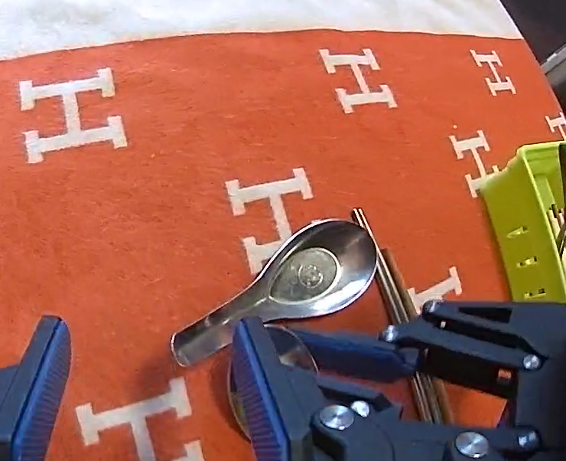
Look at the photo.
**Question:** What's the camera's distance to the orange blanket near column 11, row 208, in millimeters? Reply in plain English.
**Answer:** It's 172 mm away.

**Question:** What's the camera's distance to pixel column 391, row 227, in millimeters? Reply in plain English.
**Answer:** It's 260 mm away.

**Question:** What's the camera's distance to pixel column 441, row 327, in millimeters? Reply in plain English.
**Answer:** It's 199 mm away.

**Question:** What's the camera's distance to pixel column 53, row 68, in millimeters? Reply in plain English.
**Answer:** It's 197 mm away.

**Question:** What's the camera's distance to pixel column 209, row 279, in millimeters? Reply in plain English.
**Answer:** It's 204 mm away.

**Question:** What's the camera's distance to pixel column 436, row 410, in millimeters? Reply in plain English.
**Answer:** It's 236 mm away.

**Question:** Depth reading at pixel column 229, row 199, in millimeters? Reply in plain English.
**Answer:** 219 mm from the camera.

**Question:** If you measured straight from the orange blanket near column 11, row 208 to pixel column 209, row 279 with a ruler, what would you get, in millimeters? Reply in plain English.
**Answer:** About 91 mm, straight-line.

